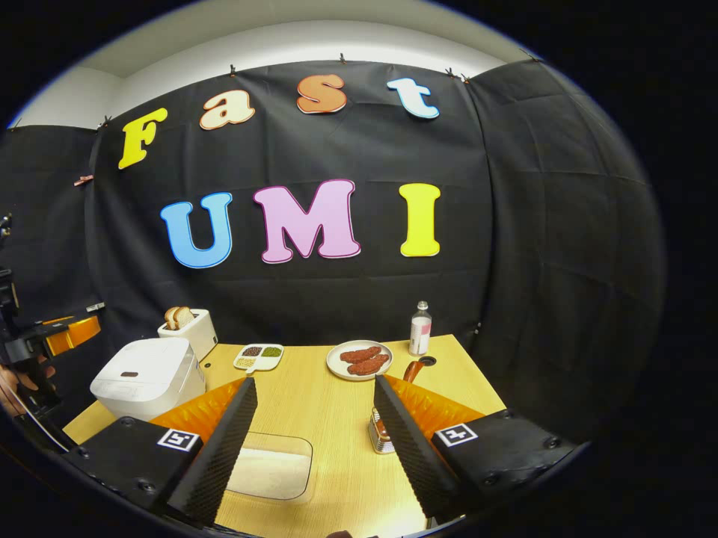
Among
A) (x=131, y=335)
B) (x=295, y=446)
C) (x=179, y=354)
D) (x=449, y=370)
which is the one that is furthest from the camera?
(x=131, y=335)

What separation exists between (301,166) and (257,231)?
0.313 m

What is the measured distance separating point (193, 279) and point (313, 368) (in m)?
0.618

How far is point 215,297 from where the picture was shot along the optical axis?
0.822 m

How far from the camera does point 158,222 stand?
2.274ft

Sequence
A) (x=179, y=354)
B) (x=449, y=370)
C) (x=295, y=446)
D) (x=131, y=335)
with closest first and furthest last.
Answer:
(x=295, y=446)
(x=179, y=354)
(x=449, y=370)
(x=131, y=335)

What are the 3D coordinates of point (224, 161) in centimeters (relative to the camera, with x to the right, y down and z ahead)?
(-48.1, -47.4, 71.0)

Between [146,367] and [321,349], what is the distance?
555 mm

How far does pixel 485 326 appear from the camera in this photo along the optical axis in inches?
37.61

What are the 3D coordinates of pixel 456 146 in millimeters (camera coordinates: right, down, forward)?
(446, -583, 833)

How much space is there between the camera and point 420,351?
68.2cm

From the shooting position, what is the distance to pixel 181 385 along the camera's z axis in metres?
0.339

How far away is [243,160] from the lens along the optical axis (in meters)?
0.725

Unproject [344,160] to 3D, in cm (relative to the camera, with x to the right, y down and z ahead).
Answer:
(-3.6, -44.7, 78.8)

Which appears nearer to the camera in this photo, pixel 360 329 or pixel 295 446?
pixel 295 446

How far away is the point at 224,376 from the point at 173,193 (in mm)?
812

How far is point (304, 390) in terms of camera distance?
548mm

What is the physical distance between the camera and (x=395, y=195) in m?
0.838

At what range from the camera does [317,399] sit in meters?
0.514

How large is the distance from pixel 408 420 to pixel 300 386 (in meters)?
0.583

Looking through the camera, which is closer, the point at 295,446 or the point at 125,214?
the point at 295,446

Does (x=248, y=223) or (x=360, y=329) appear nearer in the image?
(x=248, y=223)

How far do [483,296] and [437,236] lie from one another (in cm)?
38.8
